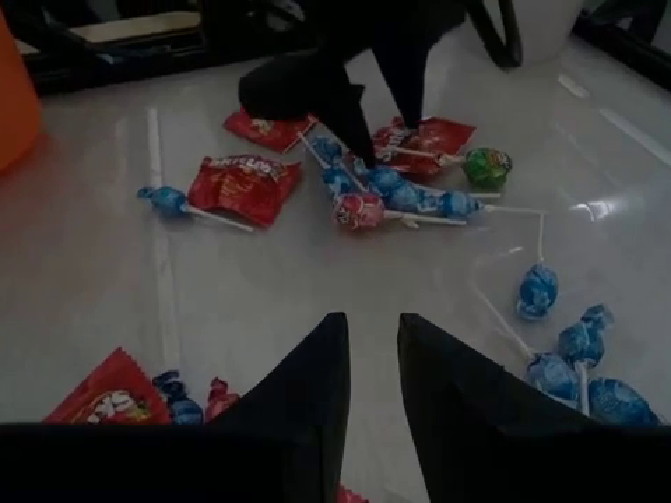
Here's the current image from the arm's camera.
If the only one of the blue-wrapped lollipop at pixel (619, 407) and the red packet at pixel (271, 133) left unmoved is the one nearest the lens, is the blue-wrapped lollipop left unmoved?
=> yes
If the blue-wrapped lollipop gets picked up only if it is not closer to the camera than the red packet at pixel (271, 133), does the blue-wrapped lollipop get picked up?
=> no
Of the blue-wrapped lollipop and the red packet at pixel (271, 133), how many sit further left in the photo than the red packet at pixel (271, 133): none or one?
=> none
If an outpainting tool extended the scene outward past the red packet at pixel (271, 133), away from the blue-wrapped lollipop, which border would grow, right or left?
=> left
